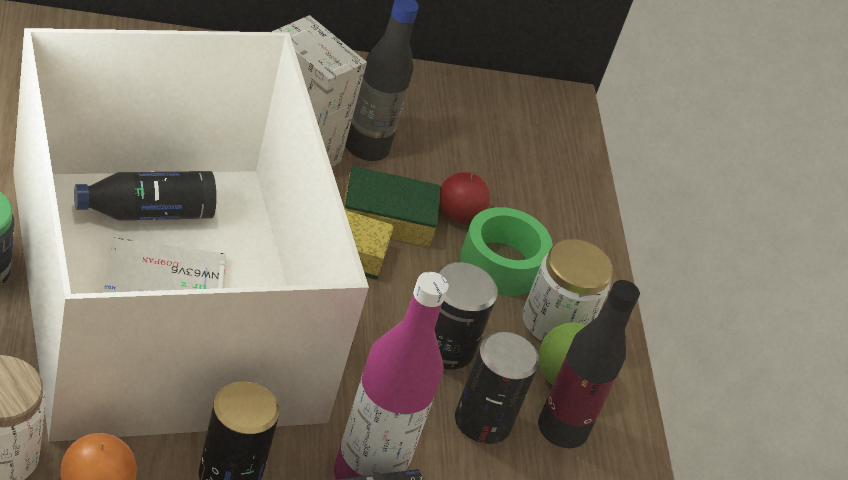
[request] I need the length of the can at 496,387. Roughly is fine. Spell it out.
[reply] Thirteen centimetres
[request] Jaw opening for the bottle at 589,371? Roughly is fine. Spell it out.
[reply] Six centimetres
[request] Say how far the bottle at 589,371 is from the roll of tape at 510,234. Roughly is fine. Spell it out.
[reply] Thirty-three centimetres
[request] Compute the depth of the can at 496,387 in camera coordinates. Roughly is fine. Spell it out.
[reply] One hundred seventy-seven centimetres
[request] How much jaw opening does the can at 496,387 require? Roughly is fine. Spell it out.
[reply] Six centimetres
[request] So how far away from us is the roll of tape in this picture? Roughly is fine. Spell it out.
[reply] Two hundred six centimetres
